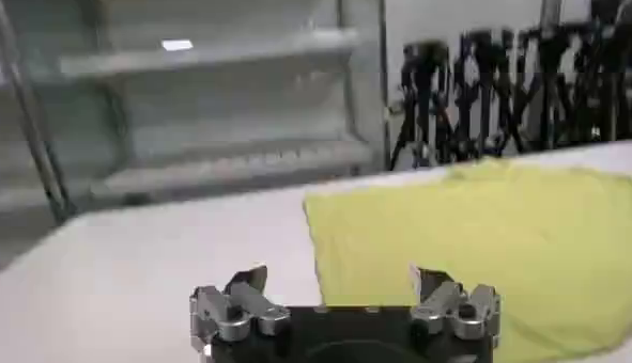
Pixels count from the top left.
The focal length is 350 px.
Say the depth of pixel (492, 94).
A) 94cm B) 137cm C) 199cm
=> B
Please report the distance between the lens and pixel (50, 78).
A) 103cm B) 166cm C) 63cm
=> A
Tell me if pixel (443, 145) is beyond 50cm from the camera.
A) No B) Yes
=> B
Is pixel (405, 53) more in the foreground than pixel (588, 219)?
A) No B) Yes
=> A
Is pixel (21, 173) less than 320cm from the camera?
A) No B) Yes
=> B
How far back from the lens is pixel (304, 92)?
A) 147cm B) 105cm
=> A
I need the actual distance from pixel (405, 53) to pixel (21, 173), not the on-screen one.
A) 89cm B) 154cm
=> B
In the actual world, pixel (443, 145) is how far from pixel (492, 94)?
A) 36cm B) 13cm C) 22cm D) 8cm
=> A
